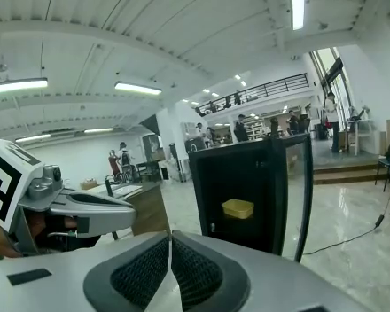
Operator: Which is closest to the camera between the spot at pixel (51,145) and the spot at pixel (281,227)? Format: JSON
Robot: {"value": "spot at pixel (281,227)"}
Operator: Which is closest to the camera between the spot at pixel (166,66) and the yellow container at (237,208)? Format: JSON
Robot: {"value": "yellow container at (237,208)"}
Operator: Which is closest to the camera between the spot at pixel (124,222) and the spot at pixel (101,133)? Format: JSON
Robot: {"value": "spot at pixel (124,222)"}
Operator: Which is closest to the camera between the spot at pixel (231,188) and the spot at pixel (75,85)? Format: JSON
Robot: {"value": "spot at pixel (231,188)"}
Operator: What's the 3D distance the yellow container at (237,208) to the spot at pixel (231,188) (m)? Format: JSON
Robot: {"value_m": 0.12}
Operator: How far is the spot at pixel (75,85) away from the spot at pixel (51,145) (m)? Format: JSON
Robot: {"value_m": 3.46}
